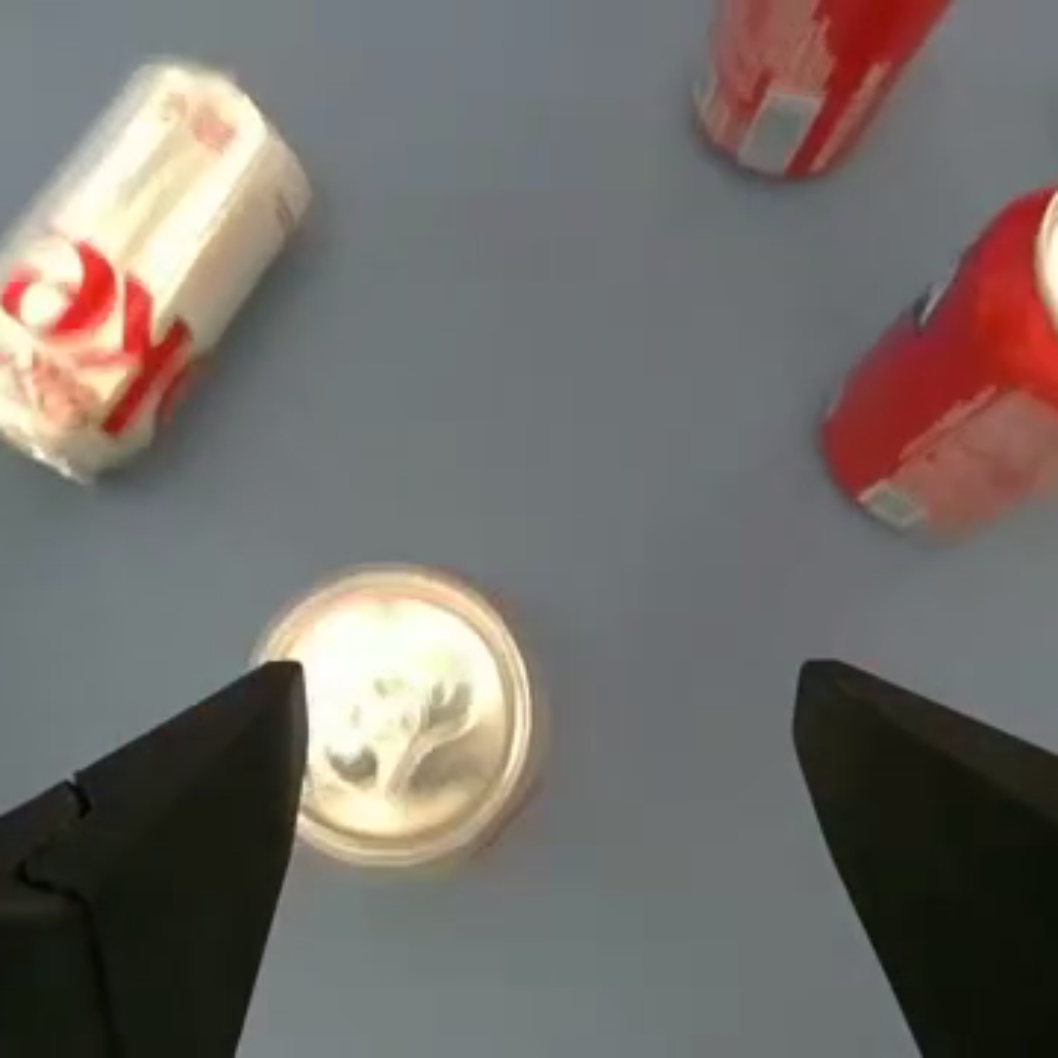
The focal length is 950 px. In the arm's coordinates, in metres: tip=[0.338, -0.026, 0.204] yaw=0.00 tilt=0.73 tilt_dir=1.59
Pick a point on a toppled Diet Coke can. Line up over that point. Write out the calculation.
Toppled Diet Coke can: pixel (107, 295)
Going straight down, the gripper lands at: (511, 831)
Offset right in the image ≈ -0.109 m
Offset up in the image ≈ 0.134 m
Image right, in the arm's axes = (cos(yaw), sin(yaw)) = (cos(0.00), sin(0.00)) = (1.000, 0.000)
Image up, in the arm's axes = (-sin(yaw), cos(yaw)) = (0.000, 1.000)
Move = offset right × image right + offset up × image up = -0.109 × (1.000, 0.000) + 0.134 × (0.000, 1.000) = (-0.109, 0.134) m
New position = tip + move = (0.338, -0.026) + (-0.109, 0.134) = (0.229, 0.108) m
Length of the move = √((-0.109)² + 0.134²) = 0.173 m
Lined up already (within 0.02 m)? 0.173 ≥ 0.02, so no
